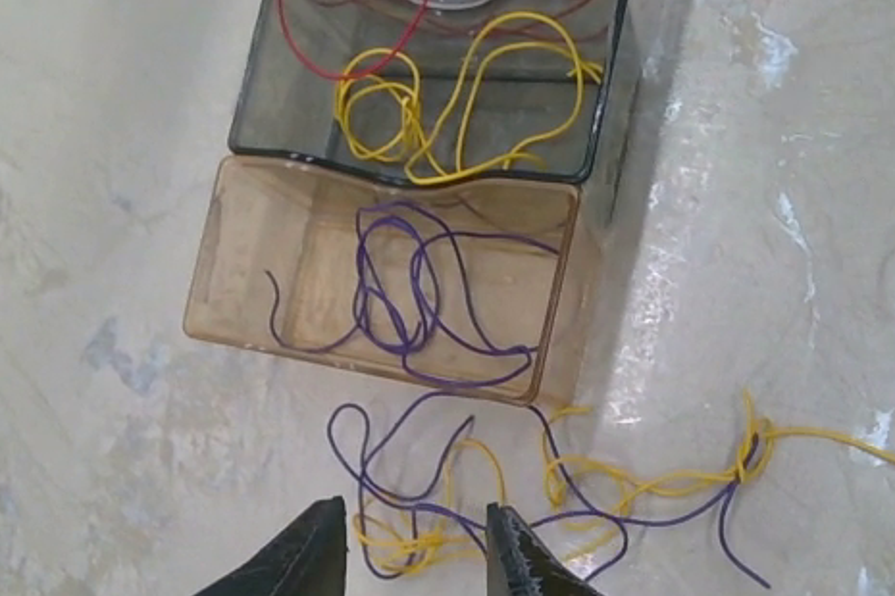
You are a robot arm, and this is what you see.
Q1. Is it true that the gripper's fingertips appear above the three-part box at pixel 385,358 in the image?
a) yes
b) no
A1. b

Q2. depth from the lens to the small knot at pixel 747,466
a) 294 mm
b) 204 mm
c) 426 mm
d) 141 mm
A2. a

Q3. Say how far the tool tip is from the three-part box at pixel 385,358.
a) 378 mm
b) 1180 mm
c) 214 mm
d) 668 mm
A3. c

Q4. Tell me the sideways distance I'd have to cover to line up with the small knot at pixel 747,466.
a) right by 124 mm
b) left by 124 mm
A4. a

